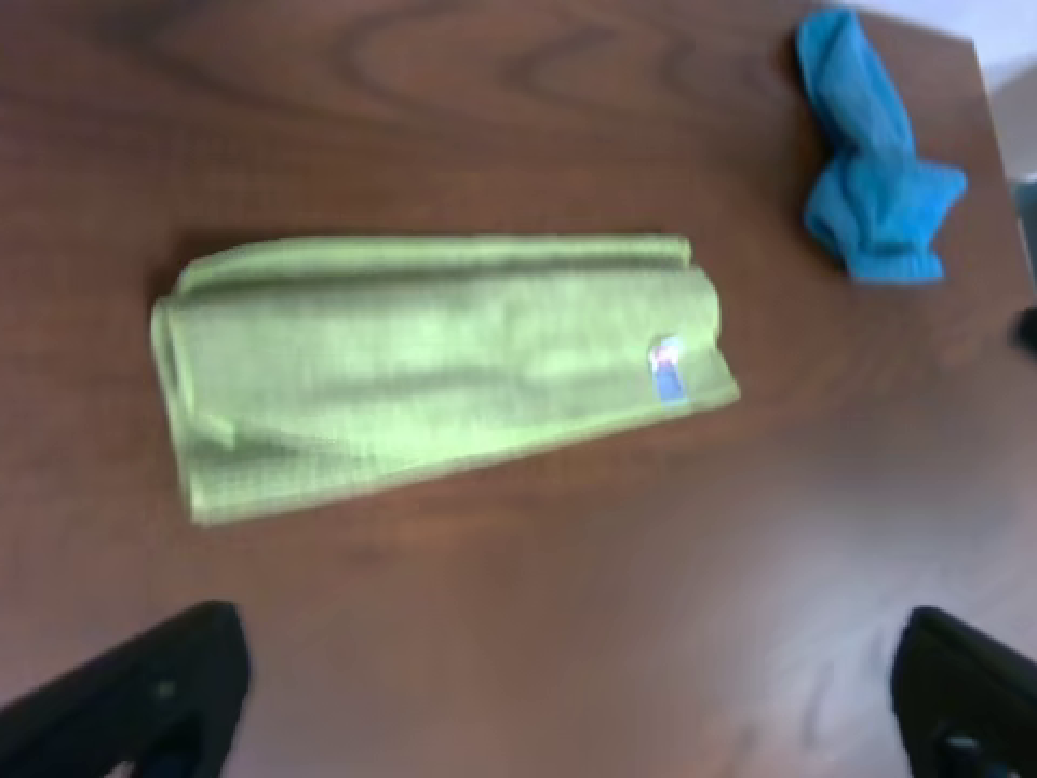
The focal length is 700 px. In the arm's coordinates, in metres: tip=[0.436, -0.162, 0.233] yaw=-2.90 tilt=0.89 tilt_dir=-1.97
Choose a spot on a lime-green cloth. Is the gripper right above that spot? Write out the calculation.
Lime-green cloth: pixel (376, 364)
Going straight down, the gripper lands at: (215, 572)
Offset right in the picture ~ 0.049 m
Offset up in the picture ~ 0.088 m
Picture right, in the arm's axes = (cos(yaw), sin(yaw)) = (cos(-2.90), sin(-2.90)) = (-0.971, -0.239)
Picture up, in the arm's axes = (-sin(yaw), cos(yaw)) = (0.239, -0.971)
Move = offset right * picture right + offset up * picture up = 0.049 * (-0.971, -0.239) + 0.088 * (0.239, -0.971) = (-0.027, -0.097) m
Goal = tip + move = (0.436, -0.162) + (-0.027, -0.097) = (0.409, -0.259) m
Distance to move = sqrt((-0.027)**2 + (-0.097)**2) = 0.101 m
Lined up (within 0.02 m)? 0.101 >= 0.02, so no
